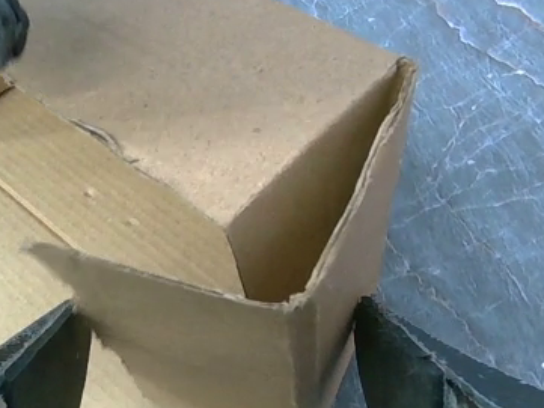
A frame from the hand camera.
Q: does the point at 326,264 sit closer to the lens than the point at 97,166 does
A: yes
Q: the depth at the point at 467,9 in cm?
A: 23.3
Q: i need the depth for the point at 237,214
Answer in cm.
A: 9.5
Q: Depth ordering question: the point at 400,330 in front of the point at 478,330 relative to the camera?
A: yes
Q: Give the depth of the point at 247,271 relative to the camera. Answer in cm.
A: 10.5
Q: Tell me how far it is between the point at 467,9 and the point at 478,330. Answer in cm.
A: 12.6
